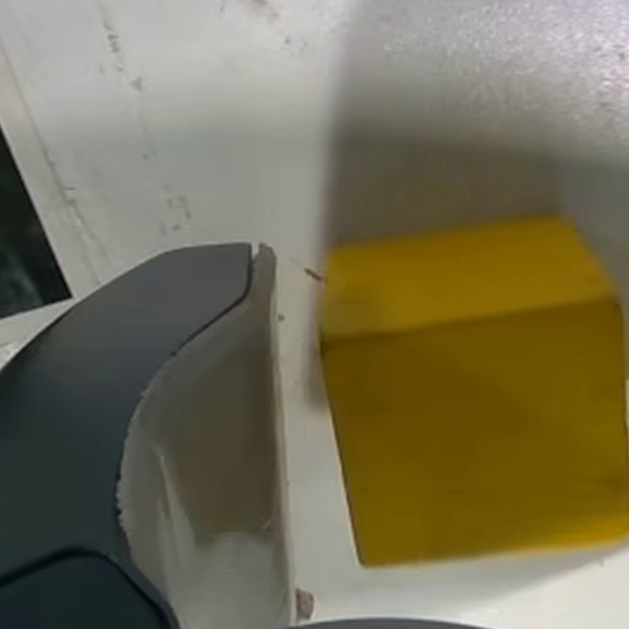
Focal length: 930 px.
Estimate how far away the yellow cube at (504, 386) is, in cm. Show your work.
Actual size ≈ 3.8 cm
Edges: (331, 404), (624, 375)
Size in pixels = √((624 - 331)² + (404 - 375)²) = 294 px
Distance from the camera = focal length × actual size / size in pixels = 930 × 3.8 / 294 = 12.0 cm
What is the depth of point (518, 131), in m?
0.15
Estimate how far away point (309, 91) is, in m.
0.15
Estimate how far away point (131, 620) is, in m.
0.07
